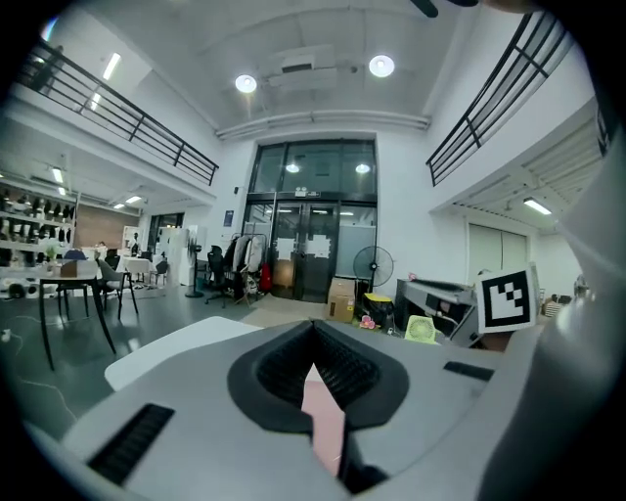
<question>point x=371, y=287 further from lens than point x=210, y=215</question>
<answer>No</answer>
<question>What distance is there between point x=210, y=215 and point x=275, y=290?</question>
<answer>About 3.49 meters</answer>
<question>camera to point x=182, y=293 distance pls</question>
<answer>About 3.27 meters</answer>
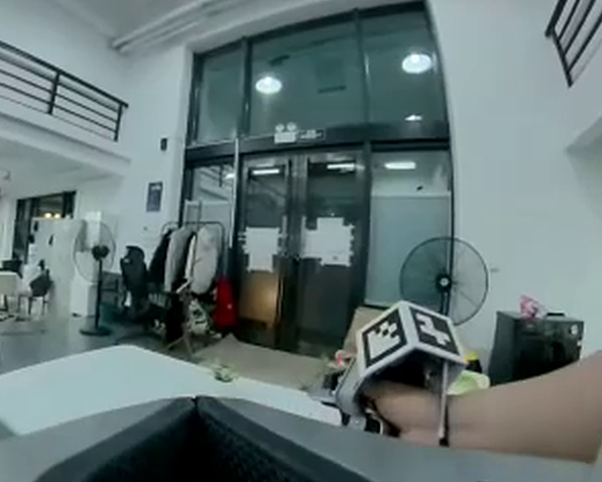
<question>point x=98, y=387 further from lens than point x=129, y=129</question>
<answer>No</answer>
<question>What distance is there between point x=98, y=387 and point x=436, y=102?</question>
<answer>About 4.95 meters</answer>
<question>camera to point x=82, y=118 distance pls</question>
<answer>About 4.35 meters</answer>
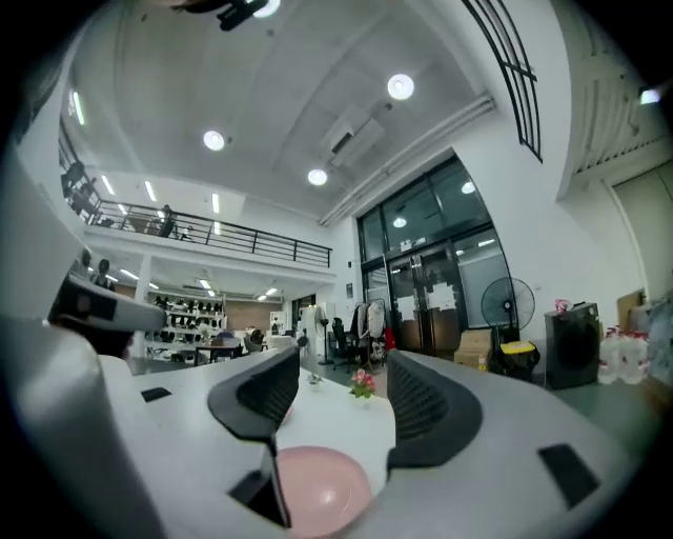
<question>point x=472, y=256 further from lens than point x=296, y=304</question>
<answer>No</answer>
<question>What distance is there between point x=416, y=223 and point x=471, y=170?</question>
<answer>About 2.06 meters</answer>
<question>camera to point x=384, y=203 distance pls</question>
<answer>About 5.50 meters</answer>
